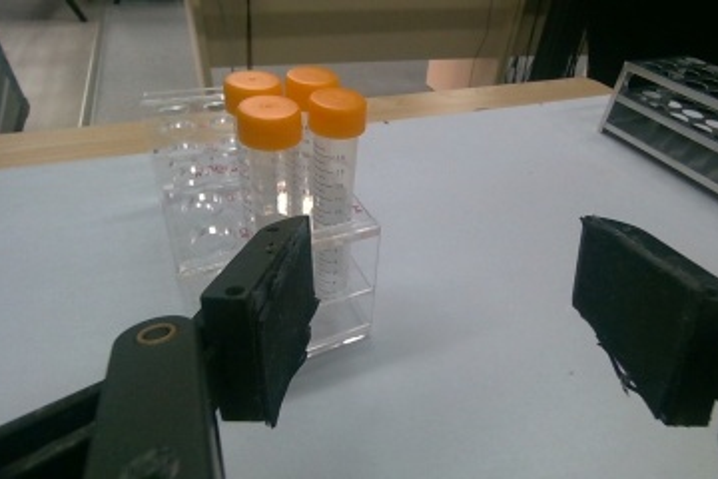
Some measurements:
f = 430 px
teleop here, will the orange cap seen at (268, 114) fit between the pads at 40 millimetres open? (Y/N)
Y
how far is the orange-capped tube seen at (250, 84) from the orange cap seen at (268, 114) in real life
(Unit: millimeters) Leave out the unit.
26
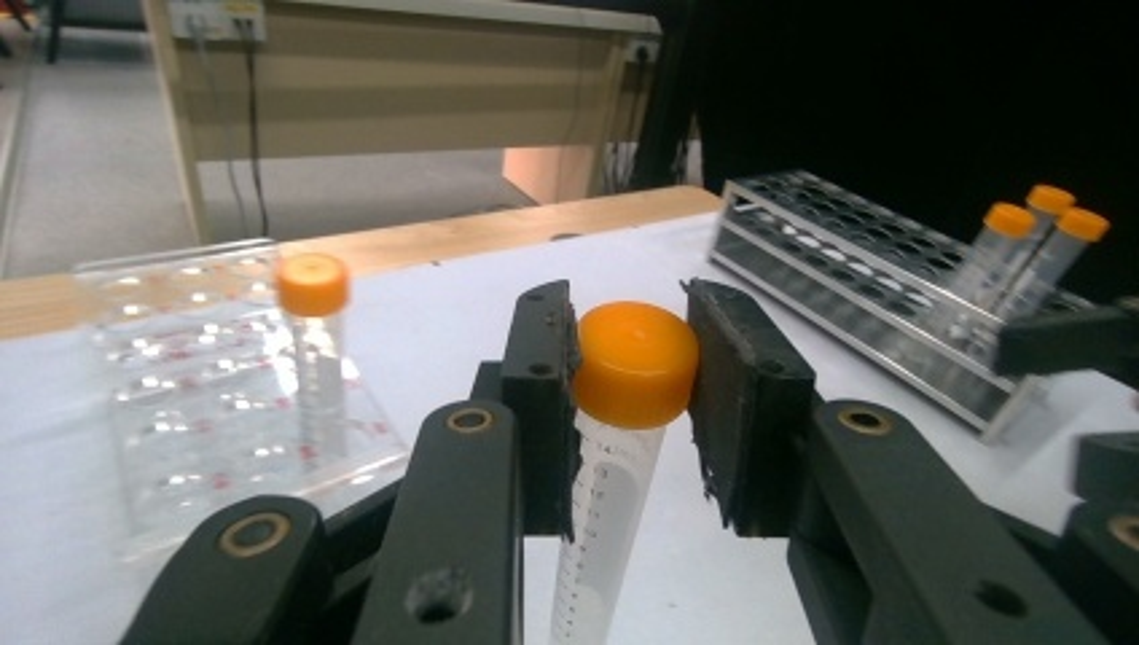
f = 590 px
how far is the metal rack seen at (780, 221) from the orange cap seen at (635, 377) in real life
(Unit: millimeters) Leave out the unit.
421
